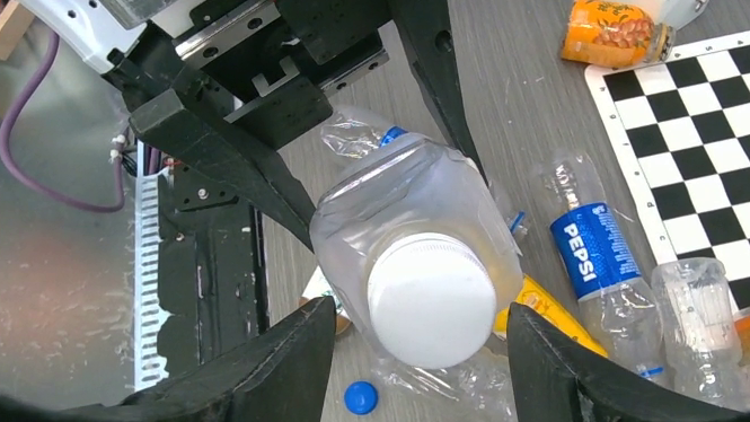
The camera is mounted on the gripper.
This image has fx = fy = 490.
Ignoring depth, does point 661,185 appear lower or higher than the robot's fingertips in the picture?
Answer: higher
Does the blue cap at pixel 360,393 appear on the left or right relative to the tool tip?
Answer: left
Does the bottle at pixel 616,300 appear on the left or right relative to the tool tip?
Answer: right
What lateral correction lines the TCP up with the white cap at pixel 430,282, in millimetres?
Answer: 4 to the right
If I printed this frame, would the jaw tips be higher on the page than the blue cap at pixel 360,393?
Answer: yes
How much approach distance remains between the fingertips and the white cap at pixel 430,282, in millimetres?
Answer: 6
